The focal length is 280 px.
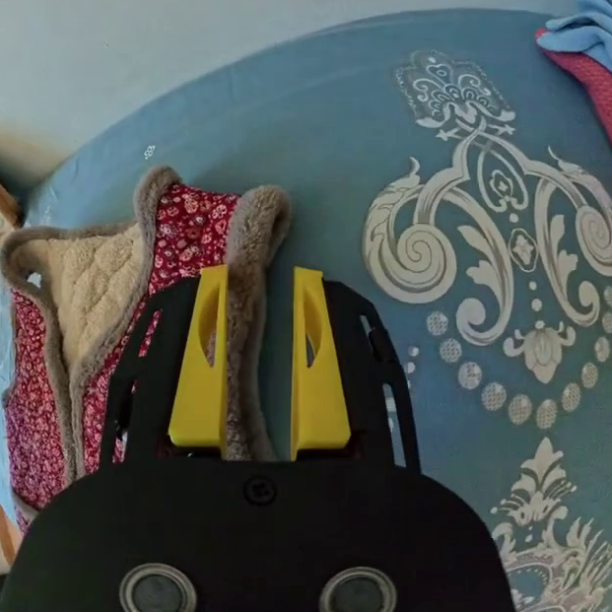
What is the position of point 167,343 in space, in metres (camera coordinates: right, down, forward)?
(-0.041, 0.012, 0.076)

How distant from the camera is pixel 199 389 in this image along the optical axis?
0.068 m

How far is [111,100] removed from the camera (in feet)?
0.924

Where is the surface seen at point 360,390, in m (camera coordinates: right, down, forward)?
(0.015, 0.023, 0.075)

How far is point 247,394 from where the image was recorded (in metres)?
0.173

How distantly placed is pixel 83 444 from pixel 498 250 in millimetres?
379

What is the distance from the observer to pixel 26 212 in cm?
41.2

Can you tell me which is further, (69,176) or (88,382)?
(69,176)

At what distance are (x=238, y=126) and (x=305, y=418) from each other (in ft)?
0.915

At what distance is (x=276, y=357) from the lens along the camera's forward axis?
195 mm

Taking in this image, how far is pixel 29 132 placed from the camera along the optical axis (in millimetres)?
276

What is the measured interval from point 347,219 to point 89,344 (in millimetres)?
256

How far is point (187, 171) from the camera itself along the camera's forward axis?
0.250 metres

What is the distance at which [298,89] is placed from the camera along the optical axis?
0.226 m

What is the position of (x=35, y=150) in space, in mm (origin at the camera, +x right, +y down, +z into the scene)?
(-533, -304, 322)

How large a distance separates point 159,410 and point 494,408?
0.181 meters

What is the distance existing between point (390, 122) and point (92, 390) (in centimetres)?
35.2

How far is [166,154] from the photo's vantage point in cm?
26.7

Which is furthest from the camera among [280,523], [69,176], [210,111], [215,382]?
[69,176]

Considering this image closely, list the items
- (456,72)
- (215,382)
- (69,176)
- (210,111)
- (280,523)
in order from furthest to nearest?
1. (69,176)
2. (210,111)
3. (456,72)
4. (215,382)
5. (280,523)

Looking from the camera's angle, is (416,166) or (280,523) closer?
(280,523)

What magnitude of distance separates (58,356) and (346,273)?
299mm
